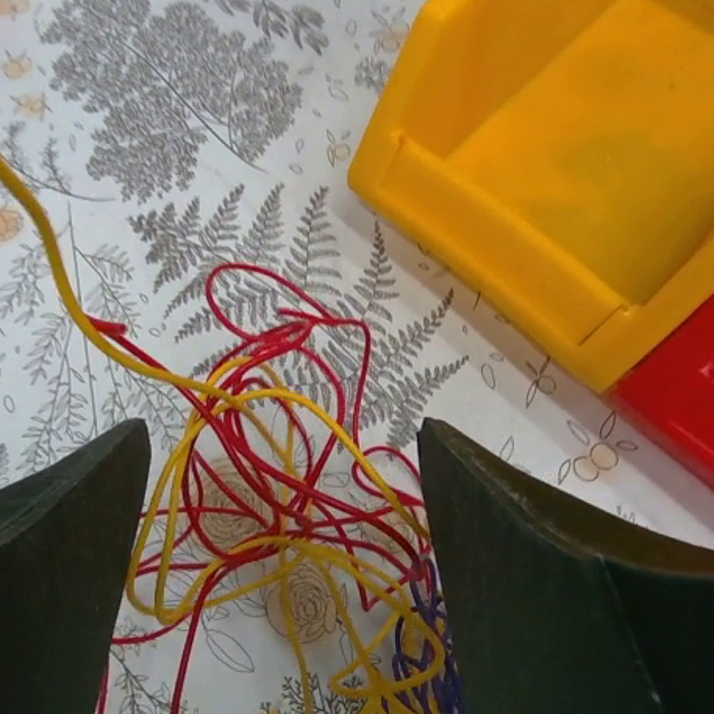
Left or right: where is the yellow bin at (577, 135) relative to the jaws? Reply in plain English.
Answer: Relative to my fingers, the yellow bin at (577, 135) is on my right.
How far off is the yellow bin at (577, 135) from whoever took this picture? Reply in plain English.
Answer: Along the camera's viewing axis, the yellow bin at (577, 135) is 25.4 centimeters out.
